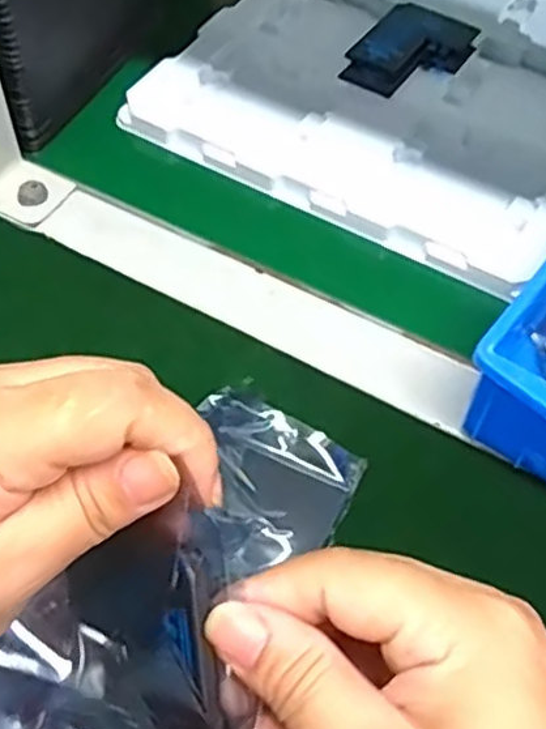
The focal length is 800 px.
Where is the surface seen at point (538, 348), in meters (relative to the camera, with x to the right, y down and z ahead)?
(0.136, -0.007, 0.410)

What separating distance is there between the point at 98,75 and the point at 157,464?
15.76 inches

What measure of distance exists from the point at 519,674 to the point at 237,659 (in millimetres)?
64

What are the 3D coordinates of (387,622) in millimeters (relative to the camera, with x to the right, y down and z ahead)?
(26, 59, 177)

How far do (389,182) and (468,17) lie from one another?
7.20 inches

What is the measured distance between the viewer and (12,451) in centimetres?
18.0

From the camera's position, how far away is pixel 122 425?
0.605 feet

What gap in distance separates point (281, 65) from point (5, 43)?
7.48 inches

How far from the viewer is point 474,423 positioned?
1.200 ft

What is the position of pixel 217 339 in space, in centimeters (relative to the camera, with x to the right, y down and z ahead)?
(-2.8, -1.2, 41.1)

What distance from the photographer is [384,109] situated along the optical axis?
517mm

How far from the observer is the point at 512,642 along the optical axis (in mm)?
170

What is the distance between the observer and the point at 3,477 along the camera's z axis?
18.0 centimetres

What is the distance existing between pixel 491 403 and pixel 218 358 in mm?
135

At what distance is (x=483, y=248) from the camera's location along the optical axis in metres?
0.45

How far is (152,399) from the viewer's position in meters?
0.19

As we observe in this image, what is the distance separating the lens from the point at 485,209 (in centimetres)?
47.1

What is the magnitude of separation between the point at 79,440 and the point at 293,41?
0.46 meters
